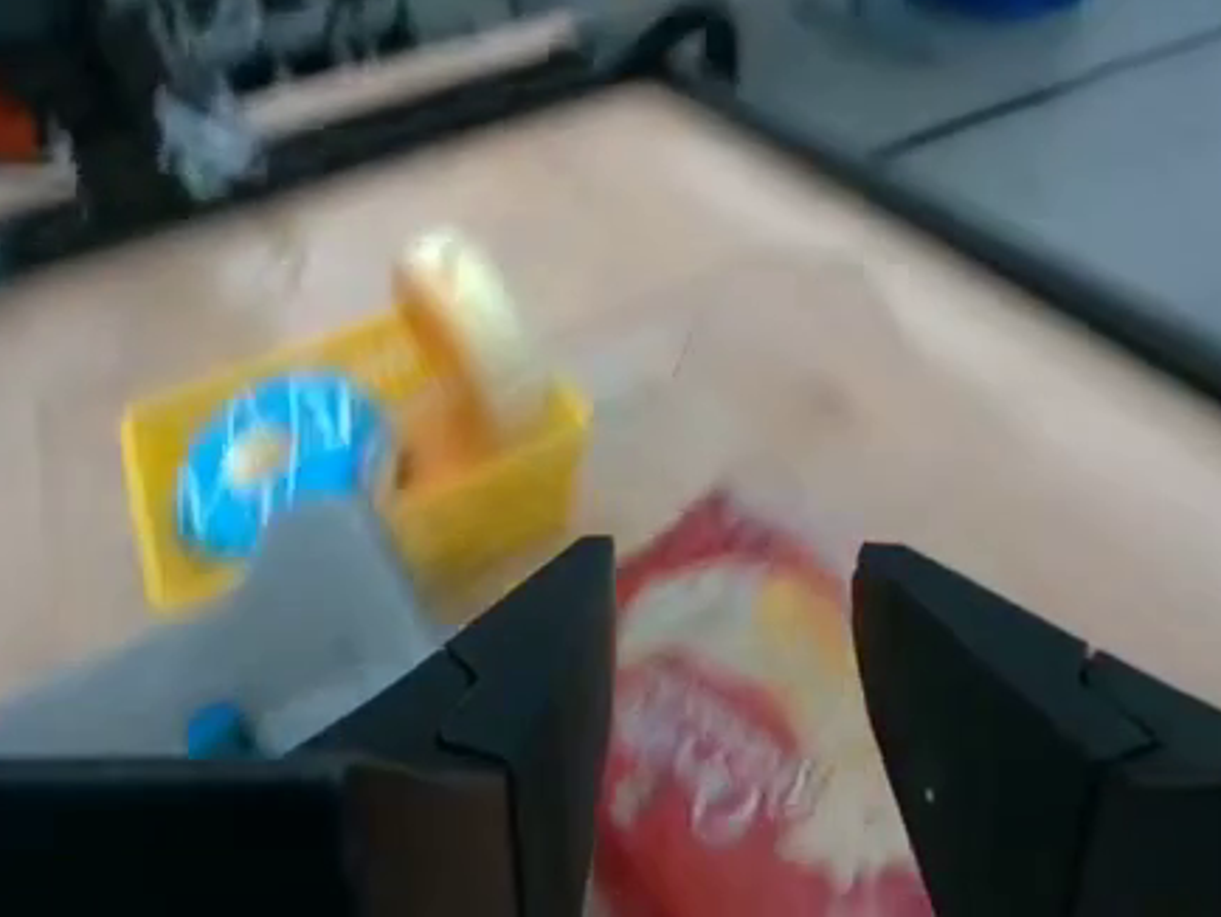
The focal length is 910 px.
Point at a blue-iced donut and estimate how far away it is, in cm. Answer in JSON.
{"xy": [291, 448], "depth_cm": 31.7}
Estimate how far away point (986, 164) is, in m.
2.268
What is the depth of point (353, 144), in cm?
60.4
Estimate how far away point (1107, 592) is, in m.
0.313
